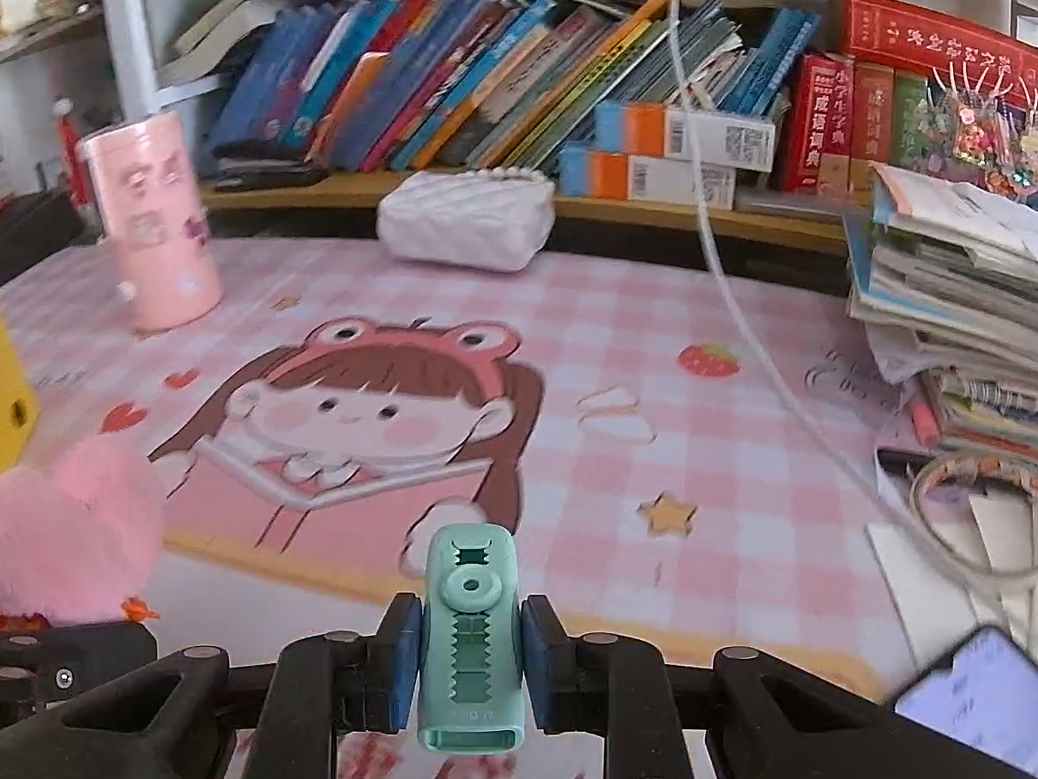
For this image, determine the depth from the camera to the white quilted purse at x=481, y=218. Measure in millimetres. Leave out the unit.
433
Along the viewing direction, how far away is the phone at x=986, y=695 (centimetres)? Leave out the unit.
16.3
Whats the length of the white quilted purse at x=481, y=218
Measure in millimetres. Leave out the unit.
134
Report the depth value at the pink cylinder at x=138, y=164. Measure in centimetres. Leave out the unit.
36.7
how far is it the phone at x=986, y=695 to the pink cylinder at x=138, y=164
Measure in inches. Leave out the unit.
21.4
